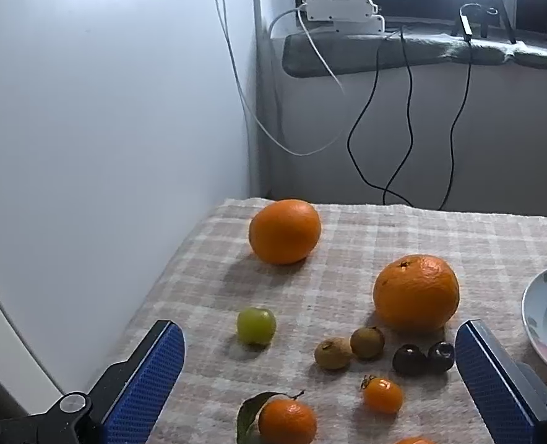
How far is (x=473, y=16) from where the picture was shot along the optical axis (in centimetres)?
61.6

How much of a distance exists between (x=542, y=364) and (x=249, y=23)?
68.2cm

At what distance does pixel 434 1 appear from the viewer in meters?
1.173

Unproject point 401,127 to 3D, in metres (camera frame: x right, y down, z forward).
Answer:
(0.238, -0.179, 0.667)

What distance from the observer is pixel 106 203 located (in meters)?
0.339

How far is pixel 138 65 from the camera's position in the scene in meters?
0.359

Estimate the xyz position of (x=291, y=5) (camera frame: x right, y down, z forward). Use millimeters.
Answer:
(33, -540, 841)

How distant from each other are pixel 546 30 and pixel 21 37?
155.2 centimetres

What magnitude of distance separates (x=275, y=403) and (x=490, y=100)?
645 millimetres

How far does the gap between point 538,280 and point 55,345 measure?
43.3 cm

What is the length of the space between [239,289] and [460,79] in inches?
21.22

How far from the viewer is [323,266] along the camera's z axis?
39.8 cm

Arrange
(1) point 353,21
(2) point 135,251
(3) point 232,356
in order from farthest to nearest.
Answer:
(1) point 353,21 → (2) point 135,251 → (3) point 232,356

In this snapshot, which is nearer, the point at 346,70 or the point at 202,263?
the point at 202,263

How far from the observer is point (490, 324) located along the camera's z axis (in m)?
0.295

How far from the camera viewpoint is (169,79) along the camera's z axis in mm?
421

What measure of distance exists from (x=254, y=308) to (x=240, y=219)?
187 millimetres

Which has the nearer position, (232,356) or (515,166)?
(232,356)

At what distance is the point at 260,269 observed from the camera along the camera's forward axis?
0.406 m

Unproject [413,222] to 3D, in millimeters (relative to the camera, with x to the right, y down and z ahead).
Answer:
(172, 0, 449)

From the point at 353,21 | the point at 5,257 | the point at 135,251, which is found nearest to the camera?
the point at 5,257

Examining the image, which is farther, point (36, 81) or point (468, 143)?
point (468, 143)

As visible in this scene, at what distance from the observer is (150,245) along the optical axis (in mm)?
415
